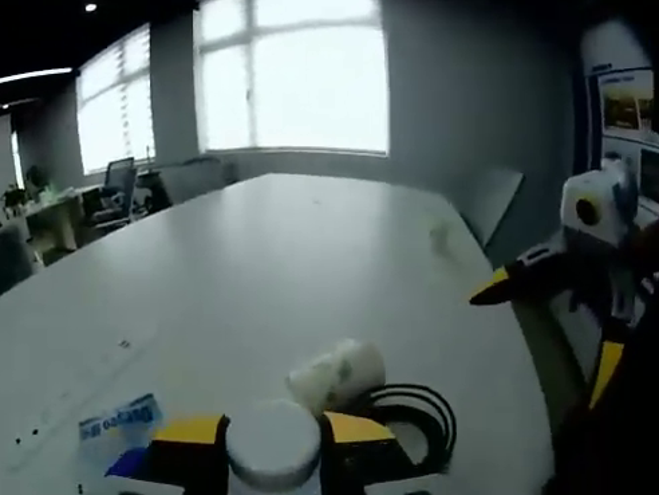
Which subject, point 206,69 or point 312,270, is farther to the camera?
point 206,69

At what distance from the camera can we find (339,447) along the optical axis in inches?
2.73

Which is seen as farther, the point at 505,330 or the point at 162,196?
the point at 162,196

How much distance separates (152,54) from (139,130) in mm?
1039

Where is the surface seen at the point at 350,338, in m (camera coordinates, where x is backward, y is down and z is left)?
(-0.383, 0.126, -0.031)

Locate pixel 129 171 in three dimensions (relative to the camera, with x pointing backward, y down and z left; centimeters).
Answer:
(-232.7, -86.2, 199.9)

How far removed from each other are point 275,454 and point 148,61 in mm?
4022

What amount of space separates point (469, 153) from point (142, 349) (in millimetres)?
2263

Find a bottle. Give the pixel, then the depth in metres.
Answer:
(271, 478), 0.063 metres

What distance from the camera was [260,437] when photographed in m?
0.07

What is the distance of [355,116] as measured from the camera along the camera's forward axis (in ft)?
7.17

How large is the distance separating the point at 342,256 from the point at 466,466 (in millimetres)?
486

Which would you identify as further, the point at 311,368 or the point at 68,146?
the point at 68,146

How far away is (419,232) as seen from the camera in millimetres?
795

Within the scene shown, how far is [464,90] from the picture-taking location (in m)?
1.74

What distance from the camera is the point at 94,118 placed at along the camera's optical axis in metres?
2.88

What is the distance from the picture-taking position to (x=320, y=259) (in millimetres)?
613

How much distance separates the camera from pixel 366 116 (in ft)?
7.07

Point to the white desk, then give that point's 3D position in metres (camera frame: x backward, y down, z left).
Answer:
(272, 263), at (-0.594, 0.034, 0.120)
